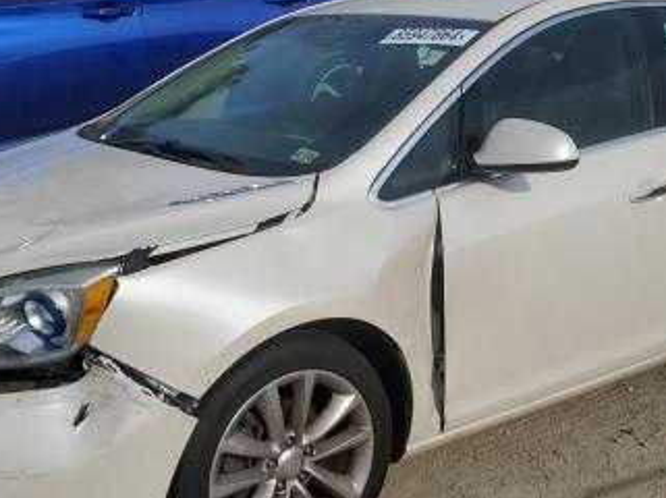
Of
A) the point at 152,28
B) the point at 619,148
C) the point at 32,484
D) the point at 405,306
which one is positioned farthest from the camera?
the point at 152,28

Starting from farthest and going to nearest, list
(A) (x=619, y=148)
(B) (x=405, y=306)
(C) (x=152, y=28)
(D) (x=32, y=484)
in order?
(C) (x=152, y=28), (A) (x=619, y=148), (B) (x=405, y=306), (D) (x=32, y=484)

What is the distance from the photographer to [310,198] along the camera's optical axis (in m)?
2.98

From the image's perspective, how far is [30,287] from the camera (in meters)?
2.66

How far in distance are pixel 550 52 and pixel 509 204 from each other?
0.62m

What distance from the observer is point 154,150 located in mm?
3566

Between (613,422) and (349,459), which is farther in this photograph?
(613,422)

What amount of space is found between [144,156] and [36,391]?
1128 mm

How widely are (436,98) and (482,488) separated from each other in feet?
4.10

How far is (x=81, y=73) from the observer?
564 cm

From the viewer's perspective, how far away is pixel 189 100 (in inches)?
156

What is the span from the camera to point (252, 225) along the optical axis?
2863mm

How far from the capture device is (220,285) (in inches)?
107

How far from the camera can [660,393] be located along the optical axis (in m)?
4.27

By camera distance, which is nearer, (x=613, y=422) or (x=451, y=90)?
(x=451, y=90)

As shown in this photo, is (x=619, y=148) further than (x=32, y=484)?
Yes

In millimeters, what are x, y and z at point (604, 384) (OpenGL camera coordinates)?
(907, -454, -3683)

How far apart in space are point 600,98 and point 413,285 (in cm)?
108

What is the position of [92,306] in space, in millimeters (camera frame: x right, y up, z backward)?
(-571, -135, -2619)

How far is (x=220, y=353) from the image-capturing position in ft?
8.73

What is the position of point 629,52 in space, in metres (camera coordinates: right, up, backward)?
(1.01, 0.67, -3.78)

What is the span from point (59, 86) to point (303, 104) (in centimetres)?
240

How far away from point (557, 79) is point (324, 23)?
0.93 m
